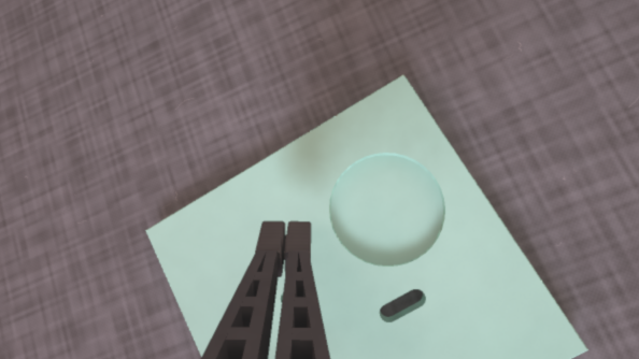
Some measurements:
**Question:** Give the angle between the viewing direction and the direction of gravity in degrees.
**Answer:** around 13 degrees

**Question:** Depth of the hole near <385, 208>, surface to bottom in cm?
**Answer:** around 0.5 cm

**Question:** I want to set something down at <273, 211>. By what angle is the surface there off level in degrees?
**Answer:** around 0 degrees

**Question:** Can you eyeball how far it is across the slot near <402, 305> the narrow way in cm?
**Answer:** around 0.7 cm

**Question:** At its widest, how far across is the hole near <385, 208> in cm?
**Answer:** around 4.9 cm

